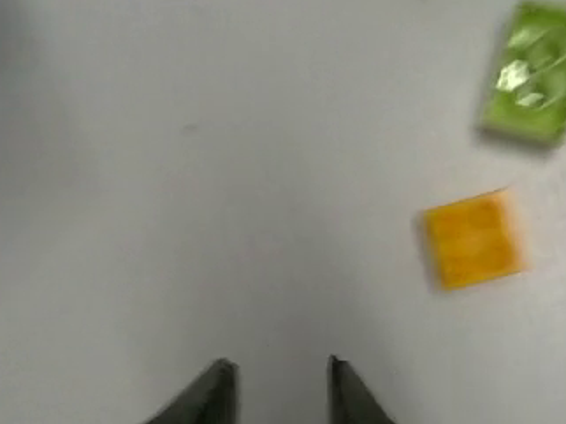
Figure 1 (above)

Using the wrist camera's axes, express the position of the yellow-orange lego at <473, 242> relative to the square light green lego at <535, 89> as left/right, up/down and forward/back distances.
left: 2.1 cm, down: 5.6 cm, forward: 0.7 cm
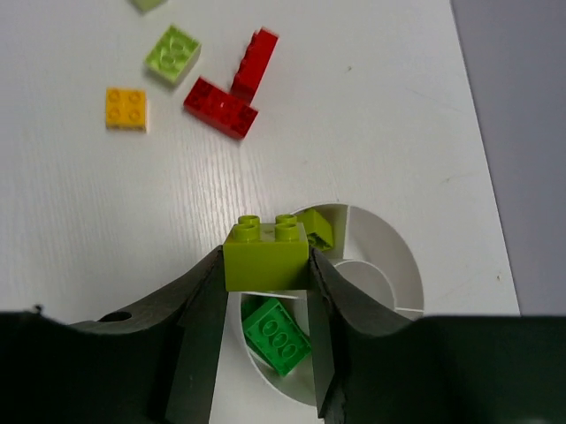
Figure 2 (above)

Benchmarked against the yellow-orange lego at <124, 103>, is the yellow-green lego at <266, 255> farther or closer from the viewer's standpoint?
closer
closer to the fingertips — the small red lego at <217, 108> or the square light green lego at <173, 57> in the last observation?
the small red lego
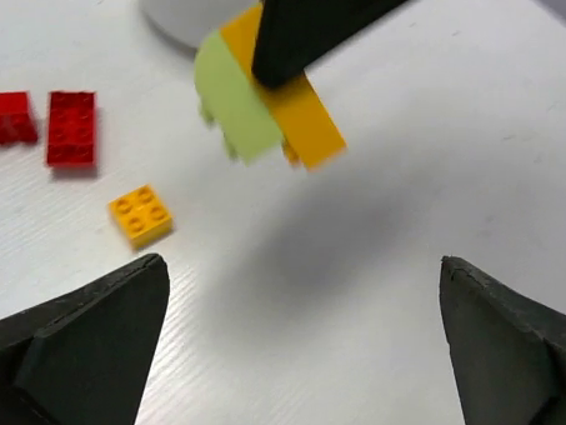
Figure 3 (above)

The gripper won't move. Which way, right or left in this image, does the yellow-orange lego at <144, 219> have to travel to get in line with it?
right
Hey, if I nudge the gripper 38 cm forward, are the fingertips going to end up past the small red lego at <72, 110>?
yep
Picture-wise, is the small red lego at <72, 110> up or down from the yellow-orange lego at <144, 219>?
up
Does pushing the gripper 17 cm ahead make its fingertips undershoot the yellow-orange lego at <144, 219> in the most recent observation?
nope
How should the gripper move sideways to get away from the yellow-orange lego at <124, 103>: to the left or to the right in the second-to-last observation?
right
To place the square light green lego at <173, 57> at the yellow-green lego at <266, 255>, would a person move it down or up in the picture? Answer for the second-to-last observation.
down
